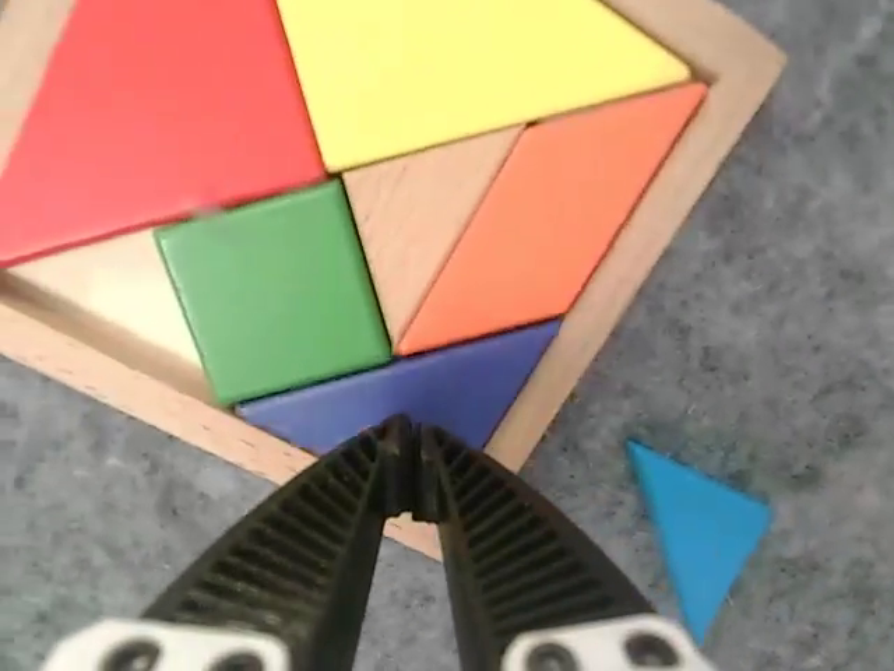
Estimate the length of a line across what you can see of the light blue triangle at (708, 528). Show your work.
Physical span ~ 2.5 cm
Edges: (659, 544), (768, 509)
Apparent span = sqrt((768 - 659)**2 + (544 - 509)**2) = 114 px
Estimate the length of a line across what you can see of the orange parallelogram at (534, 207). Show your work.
Physical span ~ 2.5 cm
Edges: (493, 182), (604, 252)
Apparent span = sqrt((604 - 493)**2 + (252 - 182)**2) = 131 px
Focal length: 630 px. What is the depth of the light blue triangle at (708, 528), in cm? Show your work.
Depth = focal length * physical span / apparent span = 630 * 2.5 / 114 = 13.8 cm
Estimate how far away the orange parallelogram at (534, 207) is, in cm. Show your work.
Depth = focal length * physical span / apparent span = 630 * 2.5 / 131 = 12.0 cm
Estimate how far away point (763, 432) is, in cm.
14.3
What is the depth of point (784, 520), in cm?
14.7
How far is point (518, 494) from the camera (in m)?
0.102
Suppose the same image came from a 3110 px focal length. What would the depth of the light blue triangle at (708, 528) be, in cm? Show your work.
Depth = focal length * physical span / apparent span = 3110 * 2.5 / 114 = 68.2 cm
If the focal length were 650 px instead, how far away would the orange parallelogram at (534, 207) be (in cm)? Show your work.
Depth = focal length * physical span / apparent span = 650 * 2.5 / 131 = 12.4 cm
